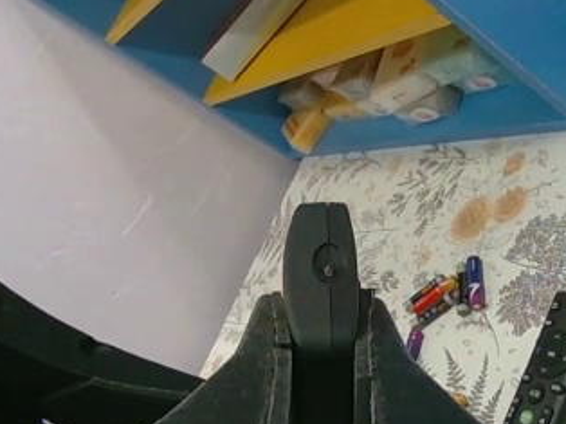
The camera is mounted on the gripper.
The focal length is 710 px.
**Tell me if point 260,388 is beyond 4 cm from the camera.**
yes

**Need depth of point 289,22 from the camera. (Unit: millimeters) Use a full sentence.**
Point 289,22 lies at roughly 726 mm from the camera.

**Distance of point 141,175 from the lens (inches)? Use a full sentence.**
Point 141,175 sits 33.9 in from the camera.

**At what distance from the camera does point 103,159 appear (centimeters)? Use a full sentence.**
The z-distance from the camera to point 103,159 is 84.4 cm.

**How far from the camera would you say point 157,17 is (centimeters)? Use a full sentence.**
Seen from the camera, point 157,17 lies at a depth of 85.6 cm.

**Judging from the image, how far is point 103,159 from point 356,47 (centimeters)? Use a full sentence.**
The real-world distance between point 103,159 and point 356,47 is approximately 40.2 cm.

